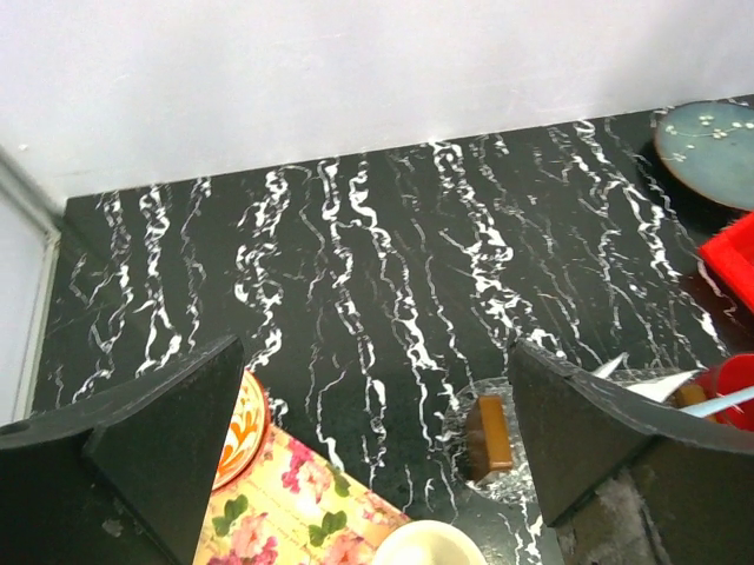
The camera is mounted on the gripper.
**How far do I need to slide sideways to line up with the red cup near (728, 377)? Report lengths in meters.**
0.314 meters right

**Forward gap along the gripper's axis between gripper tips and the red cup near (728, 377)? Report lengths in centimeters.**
12.2 centimeters

